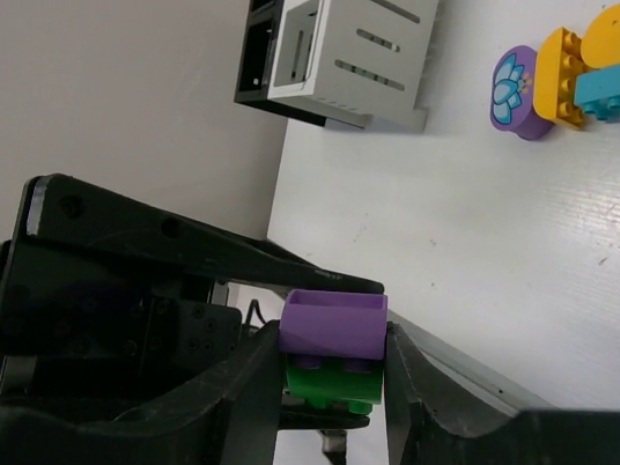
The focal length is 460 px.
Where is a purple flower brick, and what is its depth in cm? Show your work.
Location: (513, 93)
Edges: (505, 53), (525, 139)
Size in the image = sqrt((525 - 505)**2 + (139 - 53)**2) = 88 px
Actual size ~ 6.6 cm
Depth = focal length * actual size / size in the image = 460 * 6.6 / 88 = 34.5 cm
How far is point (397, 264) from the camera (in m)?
0.481
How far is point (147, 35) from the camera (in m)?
0.644
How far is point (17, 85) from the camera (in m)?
0.588
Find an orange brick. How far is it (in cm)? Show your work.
Location: (559, 74)
Edges: (557, 122), (565, 29)
Size in the image = sqrt((565 - 557)**2 + (122 - 29)**2) = 93 px
Actual size ~ 6.4 cm
Depth = focal length * actual size / size in the image = 460 * 6.4 / 93 = 31.7 cm
